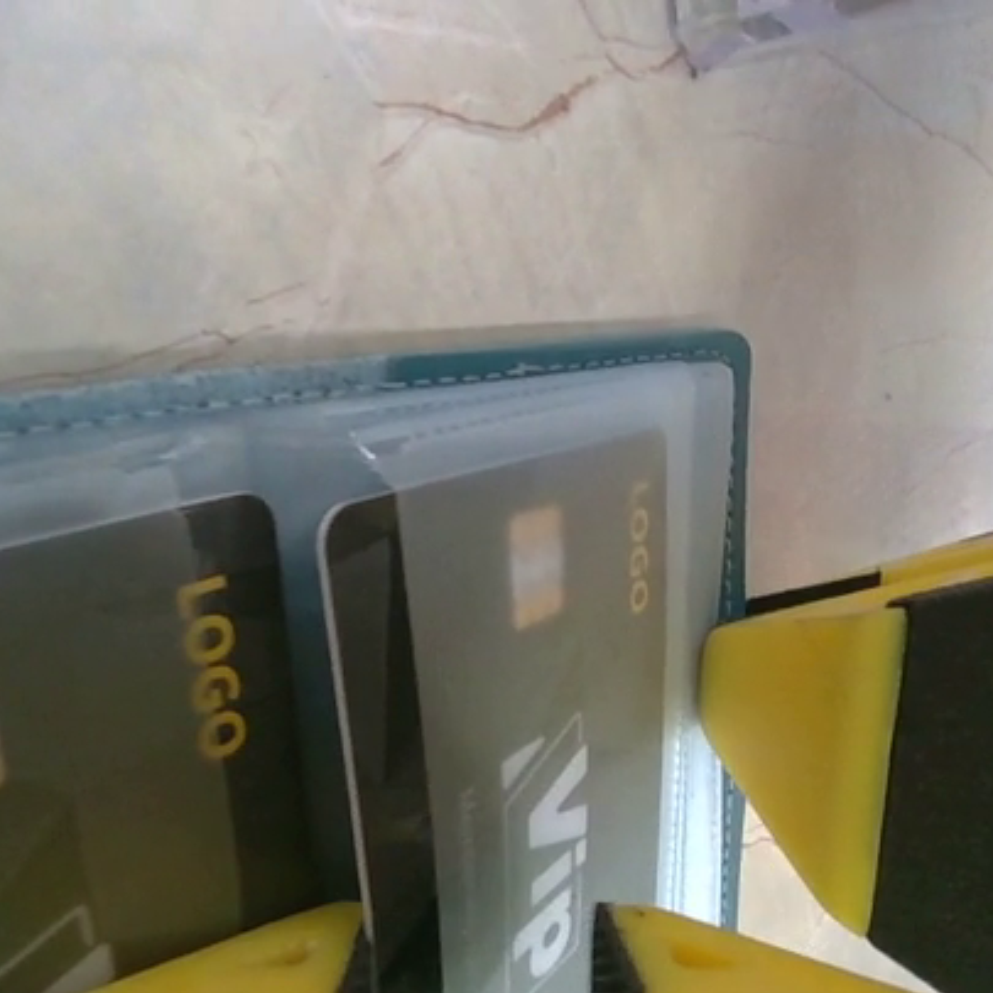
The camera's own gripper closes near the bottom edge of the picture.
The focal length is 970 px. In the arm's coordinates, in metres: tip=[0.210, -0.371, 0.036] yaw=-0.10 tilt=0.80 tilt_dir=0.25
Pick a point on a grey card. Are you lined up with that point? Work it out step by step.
Grey card: pixel (513, 739)
Spot straight below the gripper: (454, 932)
Gap right in the image: about 0.009 m
Gap up in the image: about 0.018 m
Image right, in the arm's axes = (cos(yaw), sin(yaw)) = (cos(-0.10), sin(-0.10)) = (0.995, -0.100)
Image up, in the arm's axes = (-sin(yaw), cos(yaw)) = (0.100, 0.995)
Move = gap right * image right + gap up * image up = 0.009 * (0.995, -0.100) + 0.018 * (0.100, 0.995) = (0.011, 0.017) m
Goal = tip + move = (0.210, -0.371) + (0.011, 0.017) = (0.221, -0.354) m
Length of the move = sqrt(0.011^2 + 0.017^2) = 0.02025 m
Lined up (within 0.02 m)? 0.02025 >= 0.02, so no
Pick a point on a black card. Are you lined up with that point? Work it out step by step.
Black card: pixel (13, 739)
Spot straight below the gripper: (454, 932)
Gap right in the image: about -0.037 m
Gap up in the image: about 0.029 m
Image right, in the arm's axes = (cos(yaw), sin(yaw)) = (cos(-0.10), sin(-0.10)) = (0.995, -0.100)
Image up, in the arm's axes = (-sin(yaw), cos(yaw)) = (0.100, 0.995)
Move = gap right * image right + gap up * image up = -0.037 * (0.995, -0.100) + 0.029 * (0.100, 0.995) = (-0.034, 0.033) m
Goal = tip + move = (0.210, -0.371) + (-0.034, 0.033) = (0.176, -0.338) m
Length of the move = sqrt((-0.034)^2 + 0.033^2) = 0.047 m
Lined up (within 0.02 m)? 0.047 >= 0.02, so no
